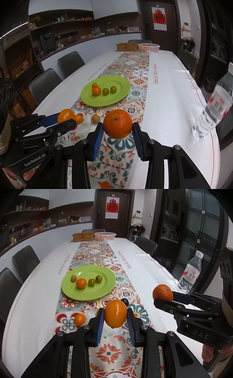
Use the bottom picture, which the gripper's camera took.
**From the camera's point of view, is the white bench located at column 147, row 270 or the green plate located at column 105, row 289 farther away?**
the white bench

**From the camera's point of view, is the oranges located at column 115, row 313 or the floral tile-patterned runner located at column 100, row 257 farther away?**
the floral tile-patterned runner

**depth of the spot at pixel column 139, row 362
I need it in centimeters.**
about 15.4 centimeters

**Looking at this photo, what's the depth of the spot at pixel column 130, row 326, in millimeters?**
about 84 millimeters

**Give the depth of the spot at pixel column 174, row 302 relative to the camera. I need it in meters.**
about 0.110 meters

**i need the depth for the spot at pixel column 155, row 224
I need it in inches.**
about 56.0 inches

